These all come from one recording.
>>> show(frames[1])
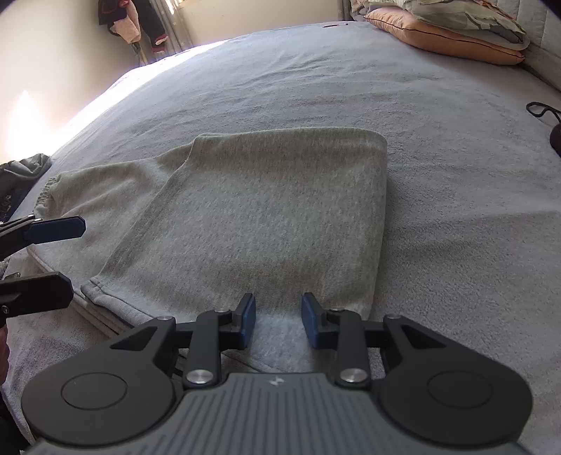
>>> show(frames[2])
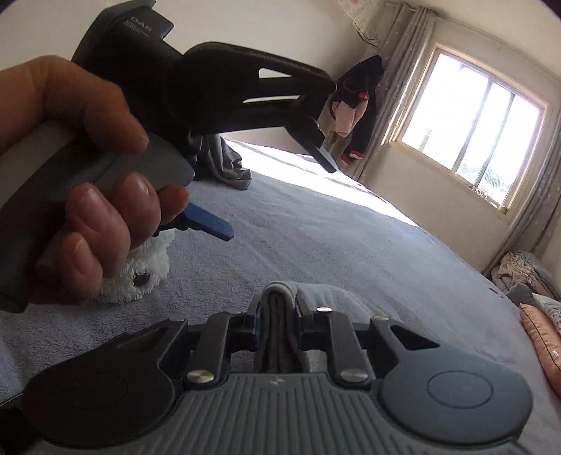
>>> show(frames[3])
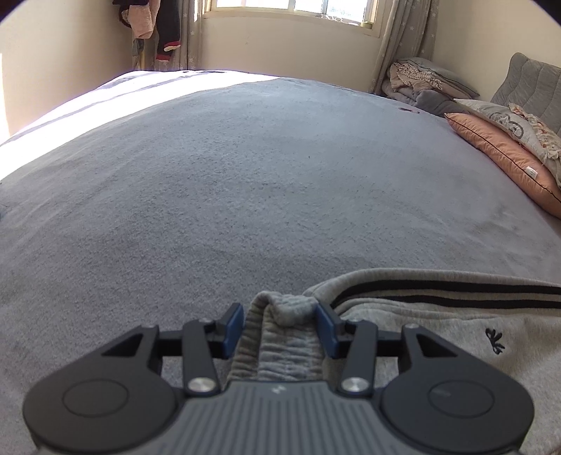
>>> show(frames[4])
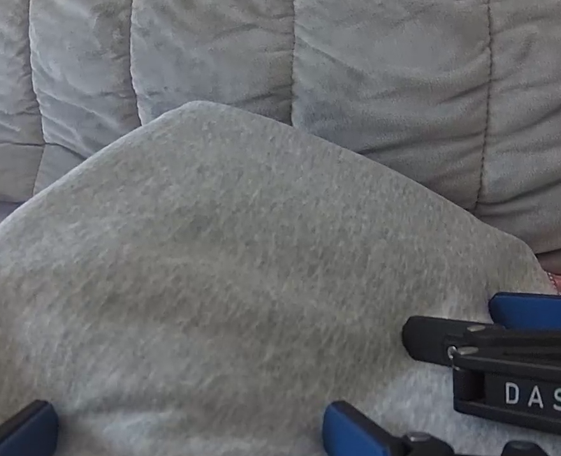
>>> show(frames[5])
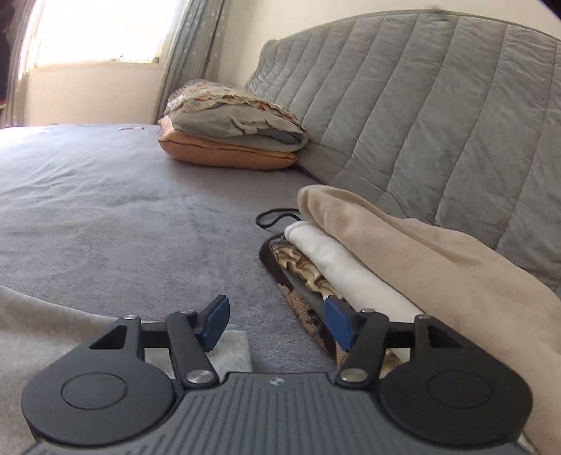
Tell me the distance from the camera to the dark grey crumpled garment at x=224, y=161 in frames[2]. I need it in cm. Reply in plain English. Its depth is about 65.1 cm.
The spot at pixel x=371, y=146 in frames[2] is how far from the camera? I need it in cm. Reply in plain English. It's about 238.1 cm away.
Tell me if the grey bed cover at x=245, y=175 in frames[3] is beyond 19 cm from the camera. Yep.
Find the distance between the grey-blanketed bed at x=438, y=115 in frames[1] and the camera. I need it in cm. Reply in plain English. Somewhere near 27.3 cm.
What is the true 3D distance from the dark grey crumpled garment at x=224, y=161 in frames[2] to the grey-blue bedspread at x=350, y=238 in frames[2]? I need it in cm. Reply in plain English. I'd say 38.2 cm.
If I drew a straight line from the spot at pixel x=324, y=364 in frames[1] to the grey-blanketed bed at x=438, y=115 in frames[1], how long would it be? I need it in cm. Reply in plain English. Just about 33.7 cm.
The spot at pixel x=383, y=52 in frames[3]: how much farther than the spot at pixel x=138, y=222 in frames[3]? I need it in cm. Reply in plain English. It's 131.6 cm deeper.
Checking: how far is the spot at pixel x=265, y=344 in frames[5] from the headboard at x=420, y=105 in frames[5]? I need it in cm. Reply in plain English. Just about 57.2 cm.
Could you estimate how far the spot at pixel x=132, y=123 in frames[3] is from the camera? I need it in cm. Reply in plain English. It's roughly 45.6 cm from the lens.
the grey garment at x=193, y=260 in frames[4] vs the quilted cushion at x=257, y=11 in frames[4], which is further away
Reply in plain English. That's the quilted cushion.
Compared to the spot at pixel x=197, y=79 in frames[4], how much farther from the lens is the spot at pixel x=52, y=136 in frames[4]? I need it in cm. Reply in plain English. Around 8.9 cm deeper.
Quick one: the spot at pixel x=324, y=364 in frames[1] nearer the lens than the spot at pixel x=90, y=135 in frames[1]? Yep.
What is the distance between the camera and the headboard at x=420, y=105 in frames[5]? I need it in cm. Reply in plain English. 46.5 cm.
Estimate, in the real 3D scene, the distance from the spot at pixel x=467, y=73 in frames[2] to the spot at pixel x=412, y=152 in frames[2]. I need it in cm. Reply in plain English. Approximately 119.3 cm.
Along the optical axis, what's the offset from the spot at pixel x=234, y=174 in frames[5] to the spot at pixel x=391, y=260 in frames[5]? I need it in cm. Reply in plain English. Looks like -47.7 cm.
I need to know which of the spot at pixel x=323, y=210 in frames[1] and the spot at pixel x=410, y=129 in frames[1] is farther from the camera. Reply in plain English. That would be the spot at pixel x=410, y=129 in frames[1].
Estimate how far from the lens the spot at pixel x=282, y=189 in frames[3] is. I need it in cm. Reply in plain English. Around 29.5 cm.
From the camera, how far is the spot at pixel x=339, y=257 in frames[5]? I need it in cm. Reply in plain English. The depth is 23.1 cm.
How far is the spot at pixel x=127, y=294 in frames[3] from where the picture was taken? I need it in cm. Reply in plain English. Roughly 17.1 cm from the viewpoint.
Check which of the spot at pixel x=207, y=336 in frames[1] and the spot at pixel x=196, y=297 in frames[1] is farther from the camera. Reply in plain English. The spot at pixel x=196, y=297 in frames[1] is the farther one.
